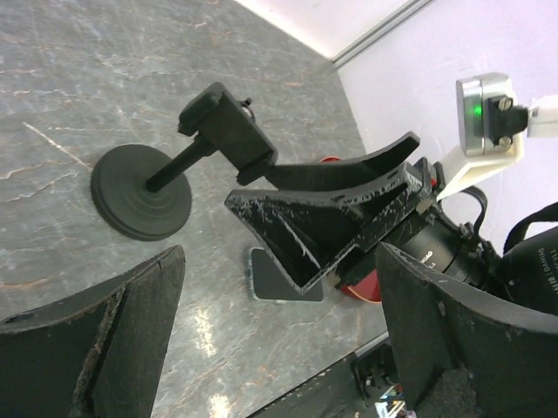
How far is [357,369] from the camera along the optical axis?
540 millimetres

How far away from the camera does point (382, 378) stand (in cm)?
55.6

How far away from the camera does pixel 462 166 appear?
189 millimetres

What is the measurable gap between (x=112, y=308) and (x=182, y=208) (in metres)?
0.321

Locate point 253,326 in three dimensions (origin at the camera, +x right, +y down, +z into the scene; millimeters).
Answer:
(-39, 146, 430)

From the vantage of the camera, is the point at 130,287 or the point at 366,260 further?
the point at 366,260

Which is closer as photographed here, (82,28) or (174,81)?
(82,28)

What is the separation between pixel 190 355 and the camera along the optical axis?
356 millimetres

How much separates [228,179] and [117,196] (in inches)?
6.92

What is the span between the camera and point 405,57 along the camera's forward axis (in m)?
0.892

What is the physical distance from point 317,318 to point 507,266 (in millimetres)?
364

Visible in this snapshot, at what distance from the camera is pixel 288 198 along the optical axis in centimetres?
21.0

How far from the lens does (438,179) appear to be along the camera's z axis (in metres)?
0.200

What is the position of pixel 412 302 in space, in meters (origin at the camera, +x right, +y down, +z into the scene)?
(0.040, 0.029, 0.107)

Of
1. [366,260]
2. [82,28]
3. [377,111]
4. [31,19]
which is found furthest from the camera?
[377,111]

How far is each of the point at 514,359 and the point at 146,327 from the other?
97 millimetres

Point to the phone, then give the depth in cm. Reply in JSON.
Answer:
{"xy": [268, 279], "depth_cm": 46.7}

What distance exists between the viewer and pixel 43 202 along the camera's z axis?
305mm
